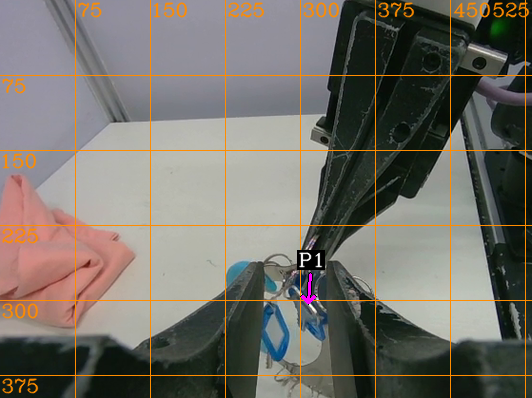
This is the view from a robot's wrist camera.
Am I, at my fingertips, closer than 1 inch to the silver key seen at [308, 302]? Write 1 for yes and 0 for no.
0

